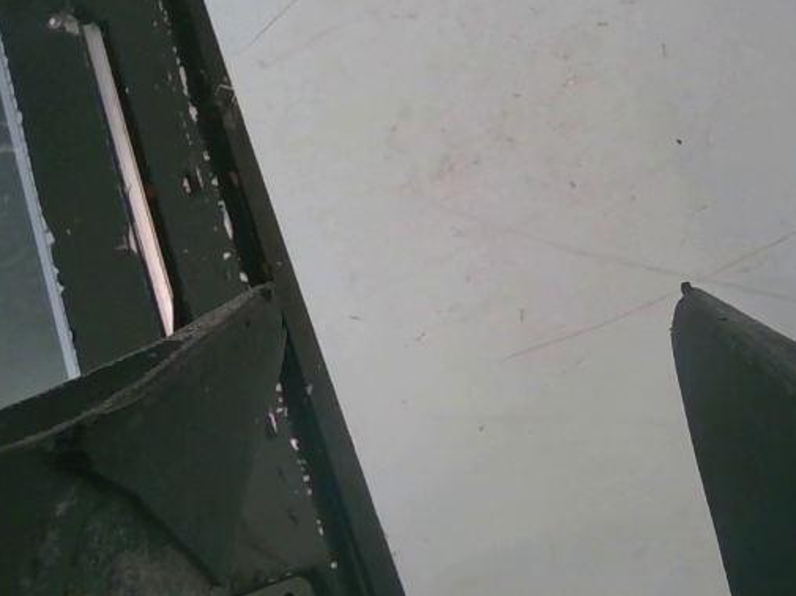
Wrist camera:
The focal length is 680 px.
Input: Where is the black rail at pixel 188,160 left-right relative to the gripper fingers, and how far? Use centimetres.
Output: Left: 18.0 cm
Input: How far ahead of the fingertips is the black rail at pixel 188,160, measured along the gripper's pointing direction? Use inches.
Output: 8.4 in
